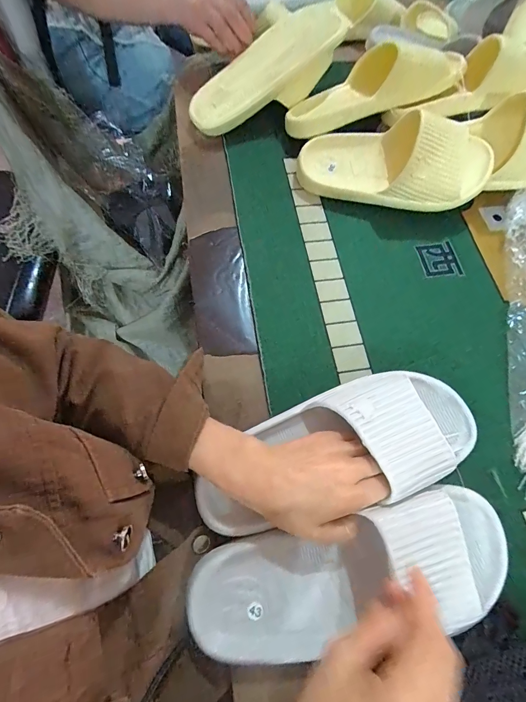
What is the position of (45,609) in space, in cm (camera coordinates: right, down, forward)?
(-12.3, 14.6, 19.3)

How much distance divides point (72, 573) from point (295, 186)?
0.50m

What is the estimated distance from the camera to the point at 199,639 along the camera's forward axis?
28.3cm

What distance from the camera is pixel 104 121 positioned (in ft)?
2.65

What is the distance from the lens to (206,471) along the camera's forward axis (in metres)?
0.29

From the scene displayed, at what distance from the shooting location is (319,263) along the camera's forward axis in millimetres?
452

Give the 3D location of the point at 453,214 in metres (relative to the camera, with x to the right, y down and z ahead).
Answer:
(0.269, -0.192, 0.481)

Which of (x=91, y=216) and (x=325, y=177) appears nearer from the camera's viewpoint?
(x=325, y=177)

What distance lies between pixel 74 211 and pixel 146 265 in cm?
17.3

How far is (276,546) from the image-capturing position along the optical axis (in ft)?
1.01

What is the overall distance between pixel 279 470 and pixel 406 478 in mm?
107

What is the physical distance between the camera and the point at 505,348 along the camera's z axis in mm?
412

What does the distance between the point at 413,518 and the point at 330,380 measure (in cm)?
15.6

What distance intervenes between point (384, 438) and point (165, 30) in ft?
3.04

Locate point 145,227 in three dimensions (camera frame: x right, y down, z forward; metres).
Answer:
(-0.272, -0.286, 0.790)

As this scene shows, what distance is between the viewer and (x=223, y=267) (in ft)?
1.44

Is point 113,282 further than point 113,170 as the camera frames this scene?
No

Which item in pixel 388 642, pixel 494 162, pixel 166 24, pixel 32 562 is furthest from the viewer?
pixel 166 24

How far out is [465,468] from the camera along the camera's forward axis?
1.184ft

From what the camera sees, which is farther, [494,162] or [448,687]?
[494,162]

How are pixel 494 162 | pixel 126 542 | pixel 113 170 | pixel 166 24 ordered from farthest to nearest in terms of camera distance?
pixel 113 170, pixel 166 24, pixel 494 162, pixel 126 542

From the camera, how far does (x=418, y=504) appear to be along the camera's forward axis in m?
0.29

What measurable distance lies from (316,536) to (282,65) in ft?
2.03
